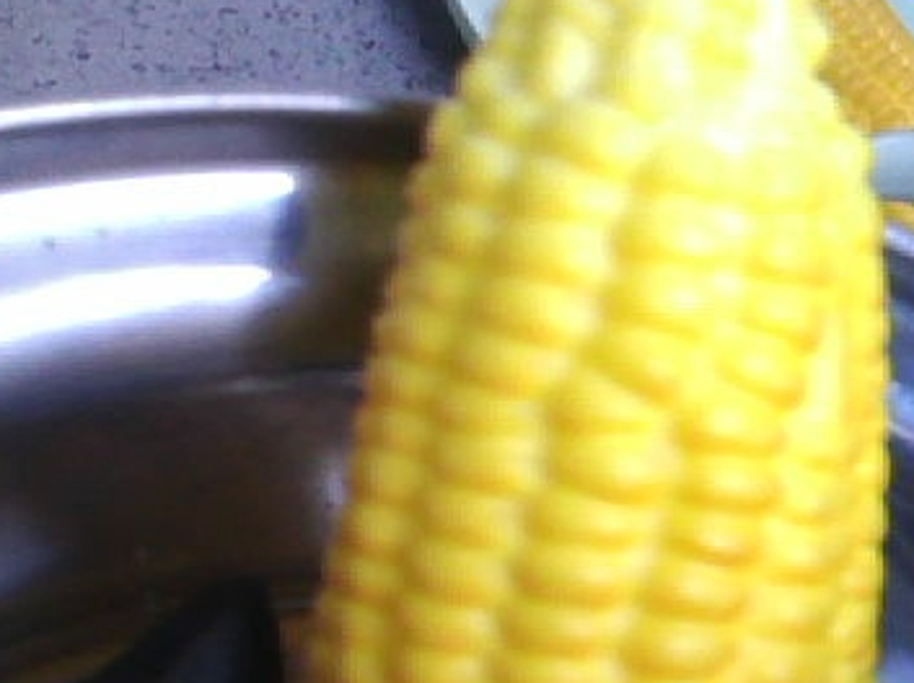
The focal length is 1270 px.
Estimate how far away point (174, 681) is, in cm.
9.3
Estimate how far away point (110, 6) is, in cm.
26.2
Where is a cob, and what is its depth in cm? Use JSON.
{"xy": [589, 679], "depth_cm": 8.8}
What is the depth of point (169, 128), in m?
0.105
